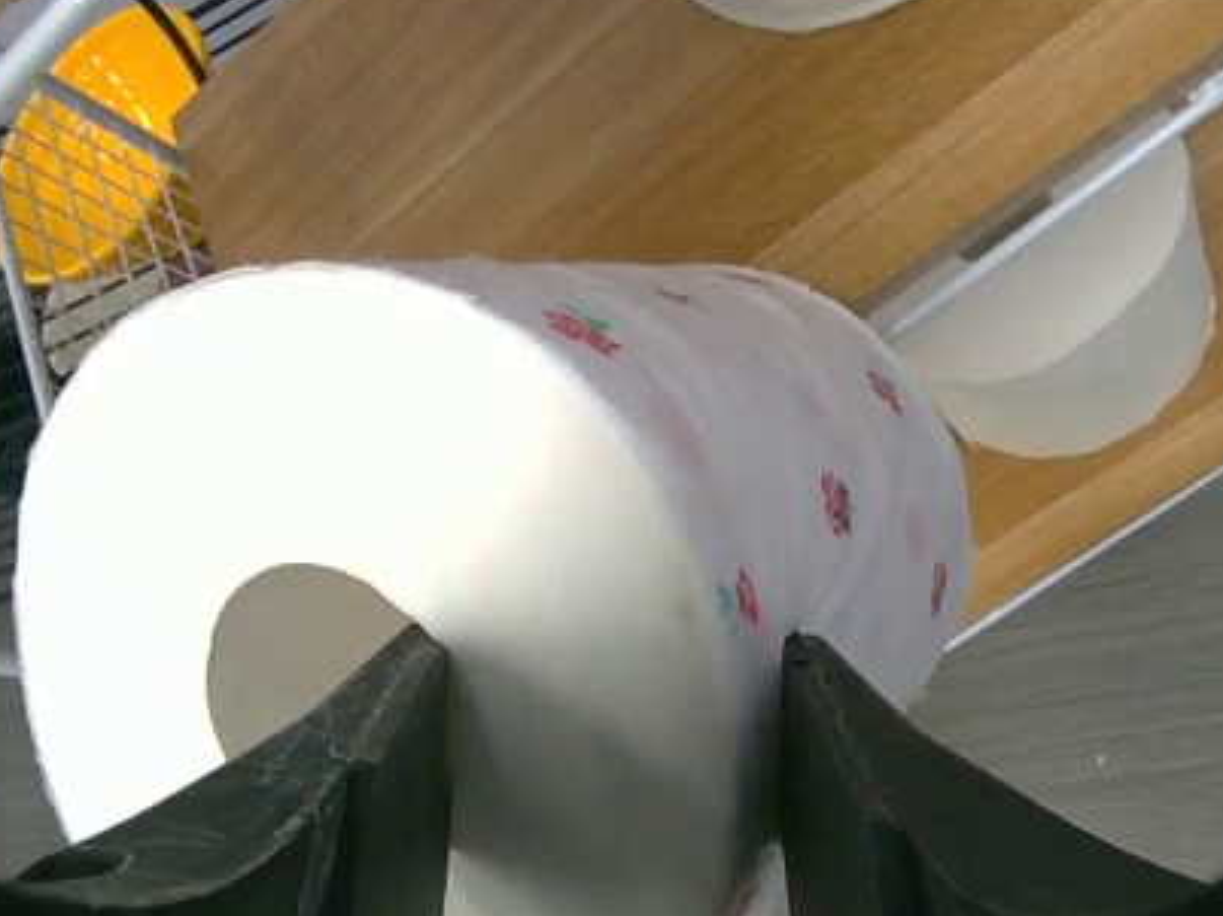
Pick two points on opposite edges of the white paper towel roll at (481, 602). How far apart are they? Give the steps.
True size ≈ 9.2 cm
Opposite edges: (115, 331), (766, 813)
Size in pixels = √((766 - 115)² + (813 - 331)²) = 810 px
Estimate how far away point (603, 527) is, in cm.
11.9
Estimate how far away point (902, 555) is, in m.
0.189
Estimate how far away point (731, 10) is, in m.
0.260
